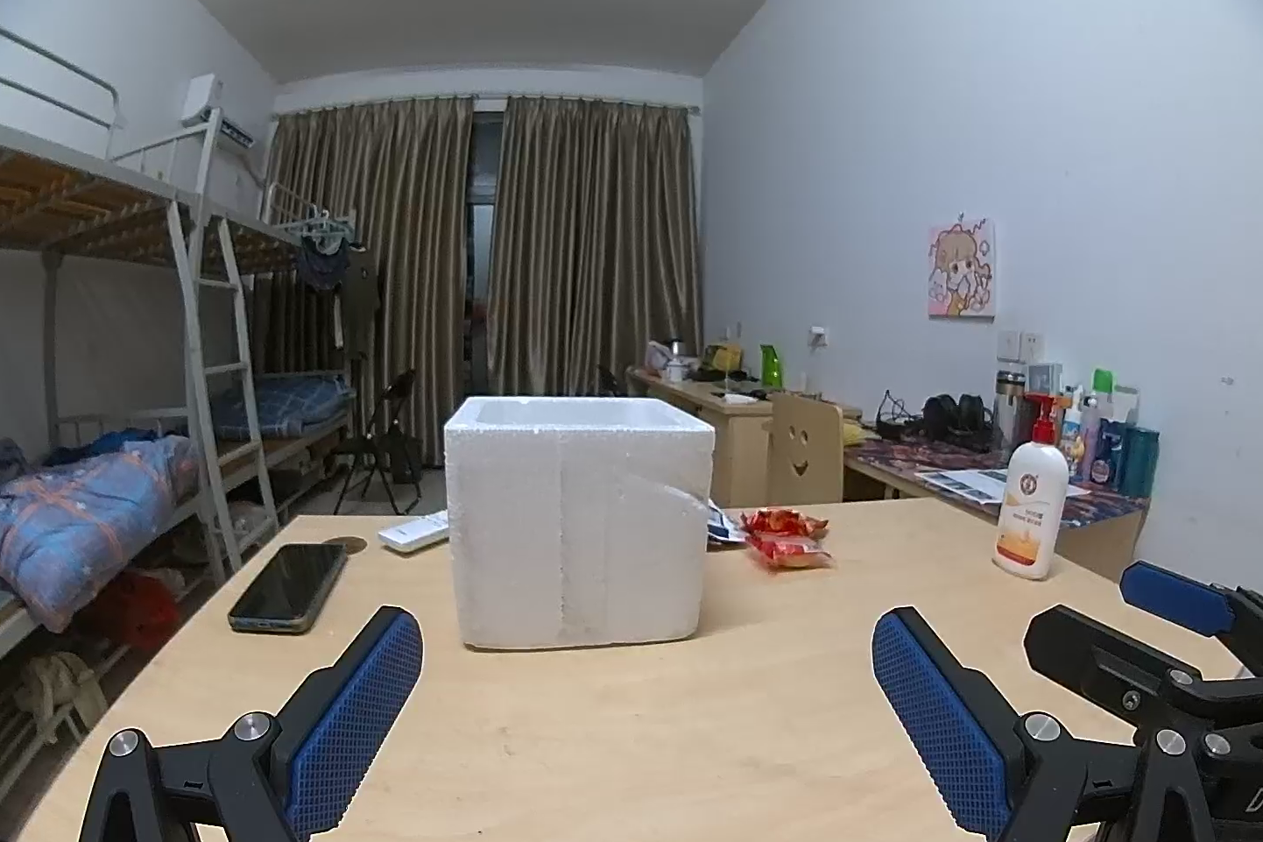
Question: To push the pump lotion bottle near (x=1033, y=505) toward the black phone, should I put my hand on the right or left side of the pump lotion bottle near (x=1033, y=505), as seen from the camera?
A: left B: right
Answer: B

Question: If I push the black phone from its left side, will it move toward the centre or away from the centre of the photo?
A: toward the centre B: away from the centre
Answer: A

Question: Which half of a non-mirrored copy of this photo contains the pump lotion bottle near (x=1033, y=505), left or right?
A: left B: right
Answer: B

